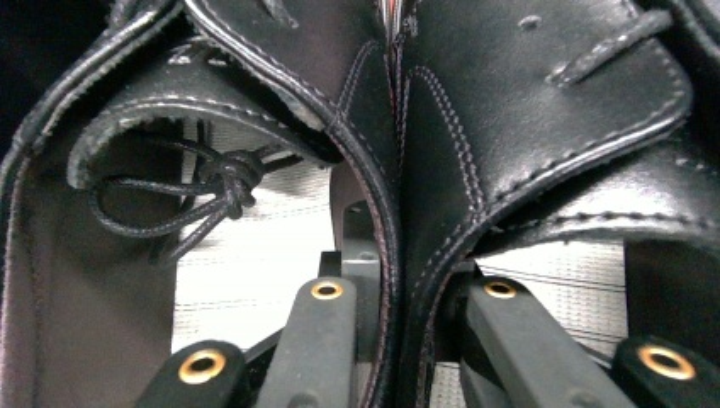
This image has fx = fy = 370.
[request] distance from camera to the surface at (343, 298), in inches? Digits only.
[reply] 2.8
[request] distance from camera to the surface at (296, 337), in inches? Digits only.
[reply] 2.4
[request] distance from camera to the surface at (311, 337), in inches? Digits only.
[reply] 2.4
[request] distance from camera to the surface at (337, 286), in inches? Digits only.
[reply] 3.0
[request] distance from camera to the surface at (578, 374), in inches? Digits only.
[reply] 2.1
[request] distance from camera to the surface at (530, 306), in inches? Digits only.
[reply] 2.8
